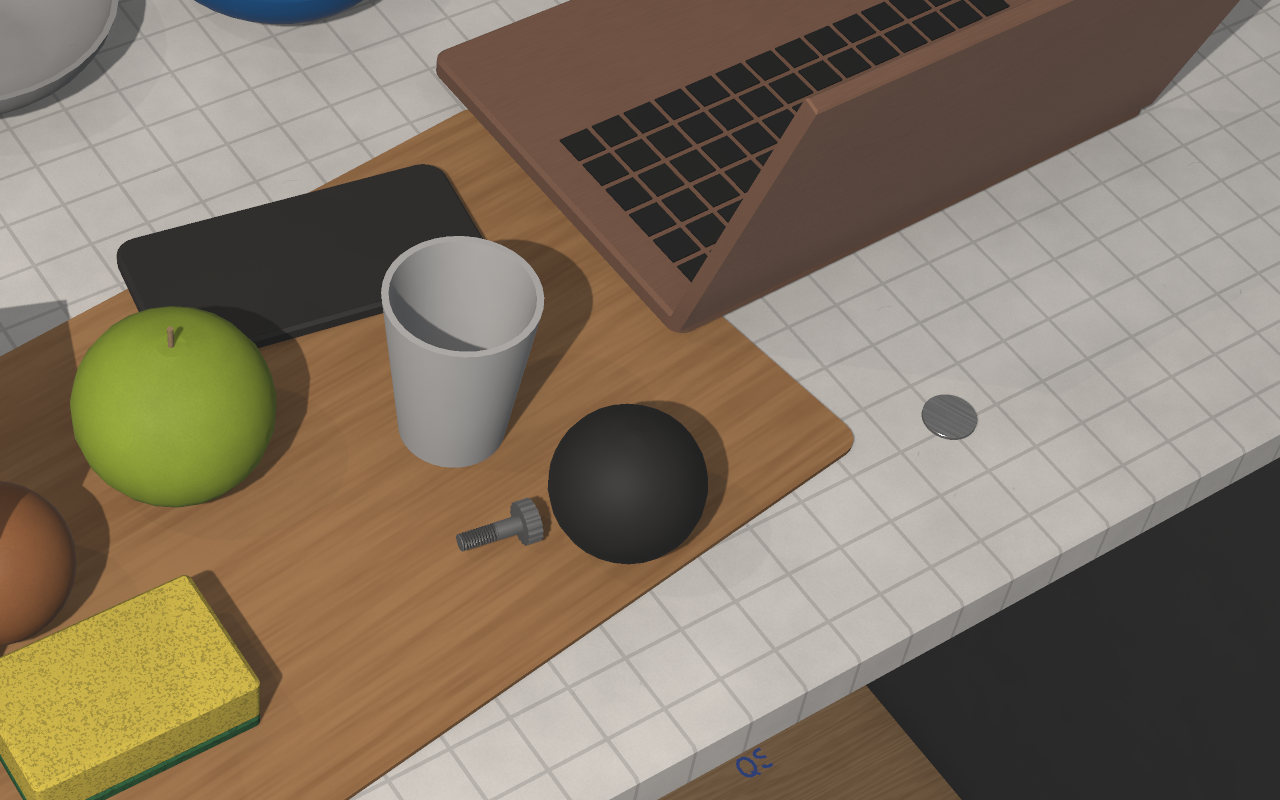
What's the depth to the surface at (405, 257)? 100.7 centimetres
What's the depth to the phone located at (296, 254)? 110.5 centimetres
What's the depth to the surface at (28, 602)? 92.9 centimetres
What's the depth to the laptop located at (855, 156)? 102.1 centimetres
